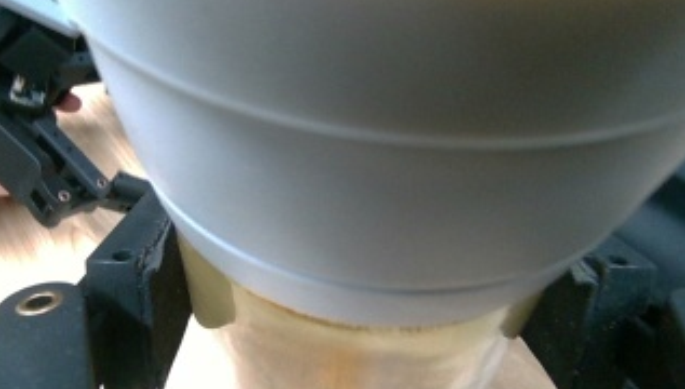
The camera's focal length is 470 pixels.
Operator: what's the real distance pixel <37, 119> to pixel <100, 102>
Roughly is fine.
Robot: approx. 4 inches
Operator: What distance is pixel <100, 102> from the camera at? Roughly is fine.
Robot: approx. 12 inches
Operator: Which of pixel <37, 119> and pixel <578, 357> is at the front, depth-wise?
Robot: pixel <578, 357>
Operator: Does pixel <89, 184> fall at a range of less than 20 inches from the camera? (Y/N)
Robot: Y
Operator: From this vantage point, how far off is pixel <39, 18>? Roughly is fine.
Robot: approx. 7 inches
